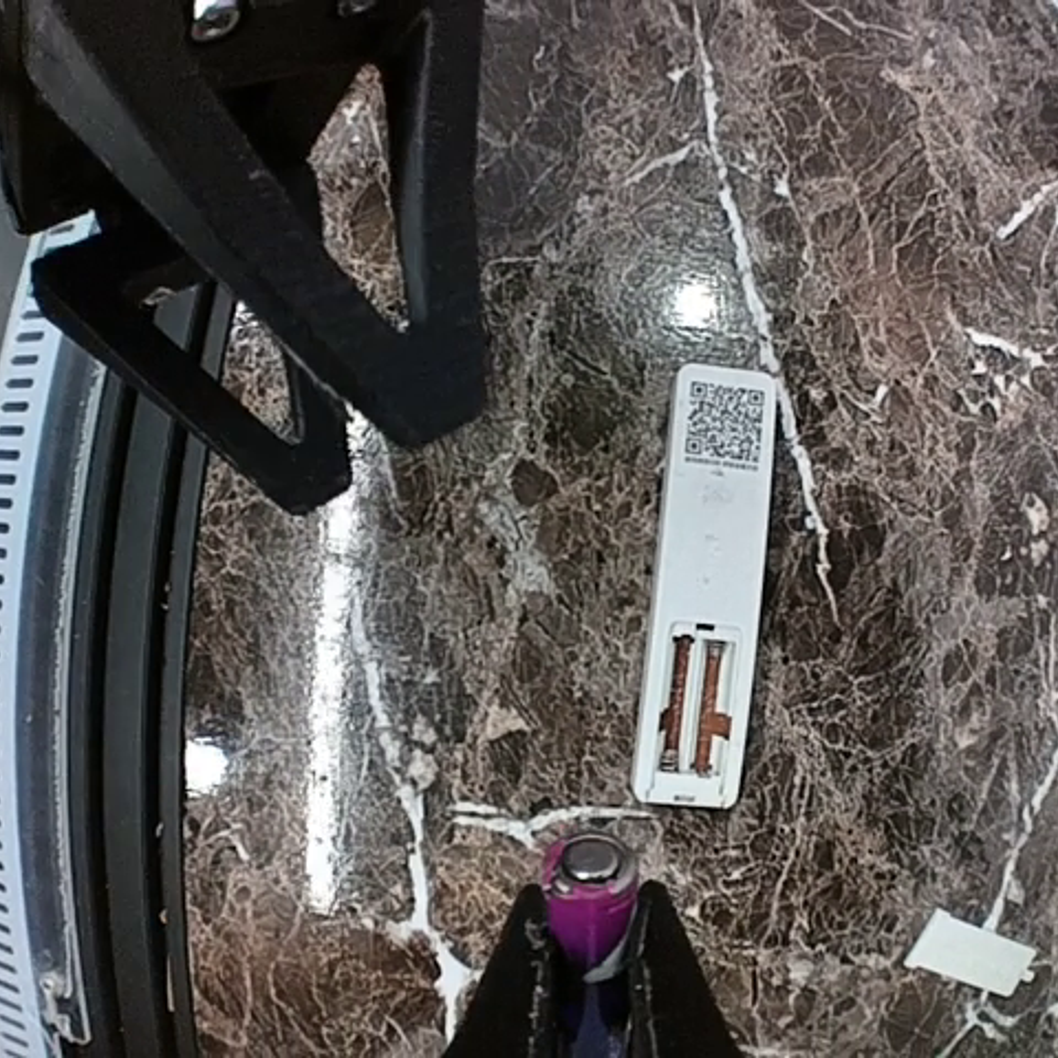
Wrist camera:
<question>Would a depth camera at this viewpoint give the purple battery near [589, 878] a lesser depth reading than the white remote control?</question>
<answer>Yes.</answer>
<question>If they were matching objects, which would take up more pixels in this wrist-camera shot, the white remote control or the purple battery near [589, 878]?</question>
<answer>The purple battery.</answer>
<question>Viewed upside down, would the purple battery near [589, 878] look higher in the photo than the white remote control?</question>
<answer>Yes.</answer>
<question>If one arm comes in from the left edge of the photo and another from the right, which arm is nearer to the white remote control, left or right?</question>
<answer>Right.</answer>
